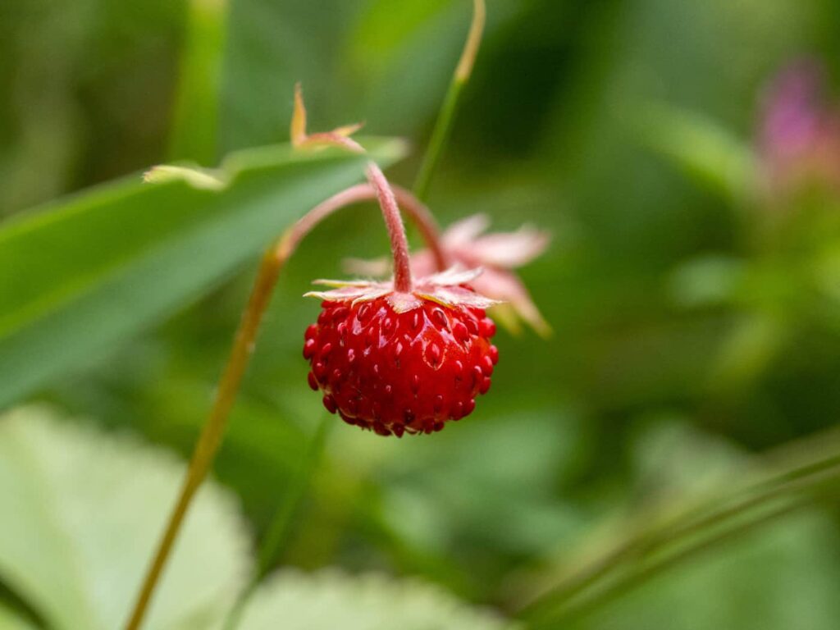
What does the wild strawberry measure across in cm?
Approx. 1 centimetre.

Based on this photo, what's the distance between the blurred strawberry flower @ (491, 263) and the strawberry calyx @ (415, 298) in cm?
Approx. 2 centimetres.

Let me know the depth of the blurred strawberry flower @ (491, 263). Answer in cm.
Approx. 12 centimetres.

